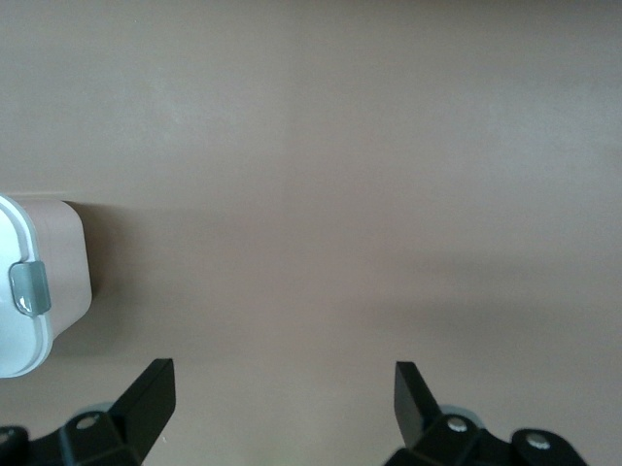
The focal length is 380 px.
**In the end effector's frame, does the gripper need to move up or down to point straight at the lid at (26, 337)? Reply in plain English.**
Move down.

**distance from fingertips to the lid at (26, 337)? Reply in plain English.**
Around 44.6cm to the lid.

